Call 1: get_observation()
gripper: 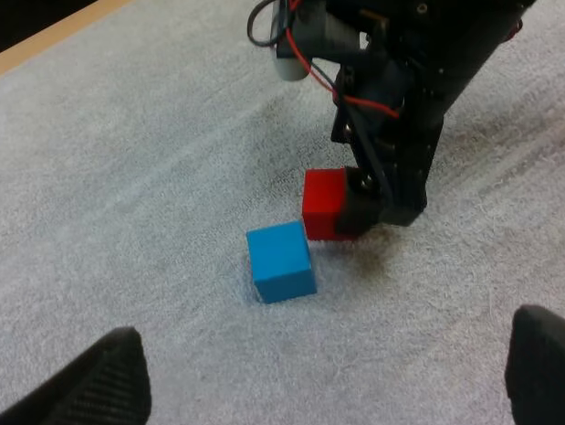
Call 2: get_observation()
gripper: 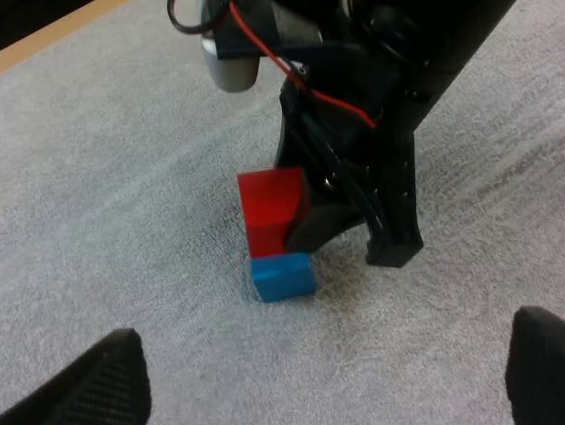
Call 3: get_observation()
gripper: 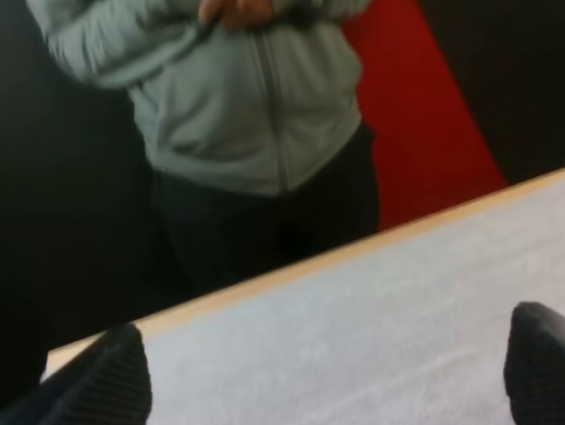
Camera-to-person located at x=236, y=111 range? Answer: 79.5 centimeters
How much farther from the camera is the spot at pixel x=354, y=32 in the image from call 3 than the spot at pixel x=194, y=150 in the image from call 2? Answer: 54.3 centimeters
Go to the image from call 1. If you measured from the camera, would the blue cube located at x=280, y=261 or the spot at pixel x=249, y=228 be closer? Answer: the blue cube located at x=280, y=261
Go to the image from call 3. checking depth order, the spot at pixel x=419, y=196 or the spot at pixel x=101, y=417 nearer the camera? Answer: the spot at pixel x=101, y=417
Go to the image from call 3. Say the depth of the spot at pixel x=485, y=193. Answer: 122.8 centimeters
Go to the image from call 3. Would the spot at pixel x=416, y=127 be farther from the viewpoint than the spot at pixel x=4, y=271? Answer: yes
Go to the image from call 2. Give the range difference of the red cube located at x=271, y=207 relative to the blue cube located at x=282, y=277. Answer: -4.7 centimeters
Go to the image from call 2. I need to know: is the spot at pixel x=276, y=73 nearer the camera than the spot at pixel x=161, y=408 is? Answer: no
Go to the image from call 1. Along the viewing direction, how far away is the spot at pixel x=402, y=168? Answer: 32.0 centimeters
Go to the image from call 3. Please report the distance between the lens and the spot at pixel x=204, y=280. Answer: 95.5 centimeters
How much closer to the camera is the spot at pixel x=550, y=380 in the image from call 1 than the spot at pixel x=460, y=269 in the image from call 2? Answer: 29.8 centimeters
